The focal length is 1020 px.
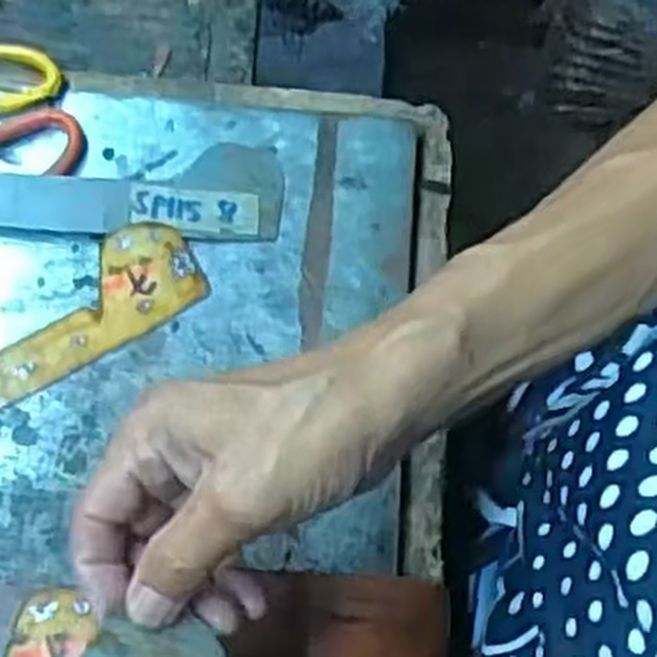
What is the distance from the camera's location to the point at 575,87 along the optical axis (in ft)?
5.646

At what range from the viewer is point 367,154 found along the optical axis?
54.9 centimetres

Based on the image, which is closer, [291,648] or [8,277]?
[291,648]

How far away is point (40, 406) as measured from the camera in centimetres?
47.2

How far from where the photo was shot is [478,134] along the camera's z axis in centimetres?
178.9

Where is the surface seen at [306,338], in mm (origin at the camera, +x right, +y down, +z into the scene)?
(-11, 5, 502)

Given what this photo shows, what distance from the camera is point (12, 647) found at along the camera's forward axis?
1.374 ft

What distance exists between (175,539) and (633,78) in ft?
5.116

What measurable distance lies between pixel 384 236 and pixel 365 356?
0.197m

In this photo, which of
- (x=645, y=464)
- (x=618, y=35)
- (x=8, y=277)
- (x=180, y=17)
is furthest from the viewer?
(x=618, y=35)

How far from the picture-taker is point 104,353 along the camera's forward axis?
48.5cm

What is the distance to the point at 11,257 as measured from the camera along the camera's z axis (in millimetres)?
505

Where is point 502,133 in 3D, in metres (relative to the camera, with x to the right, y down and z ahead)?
(0.296, -0.334, 1.796)

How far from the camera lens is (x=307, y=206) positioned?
53.1cm

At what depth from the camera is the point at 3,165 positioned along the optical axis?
0.531 metres

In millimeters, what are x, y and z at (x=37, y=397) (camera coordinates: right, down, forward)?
(-139, 33, 474)

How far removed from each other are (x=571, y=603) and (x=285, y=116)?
0.314 meters

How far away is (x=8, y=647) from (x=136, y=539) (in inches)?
4.02

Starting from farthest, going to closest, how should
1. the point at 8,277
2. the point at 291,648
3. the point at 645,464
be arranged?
the point at 8,277 → the point at 291,648 → the point at 645,464

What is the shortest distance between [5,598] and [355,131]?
0.298 m

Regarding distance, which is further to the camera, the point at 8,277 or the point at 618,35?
the point at 618,35

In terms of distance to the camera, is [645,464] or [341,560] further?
[341,560]

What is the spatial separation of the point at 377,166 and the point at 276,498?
10.42 inches
